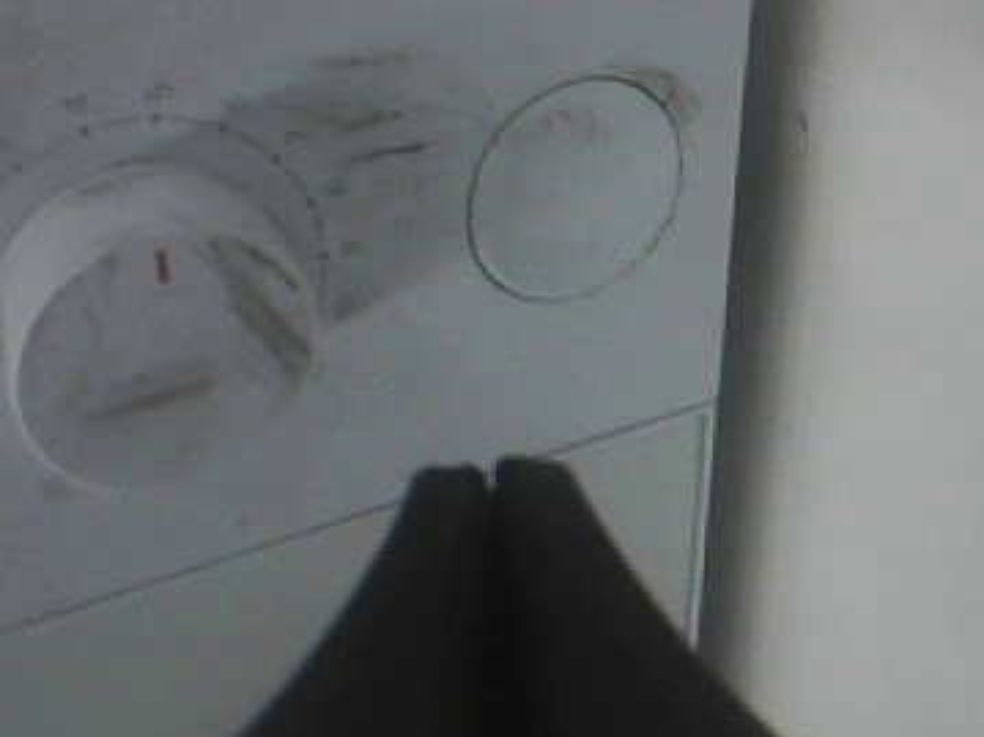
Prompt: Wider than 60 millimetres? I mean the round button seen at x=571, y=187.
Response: no

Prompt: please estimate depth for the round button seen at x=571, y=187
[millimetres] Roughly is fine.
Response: approx. 198 millimetres

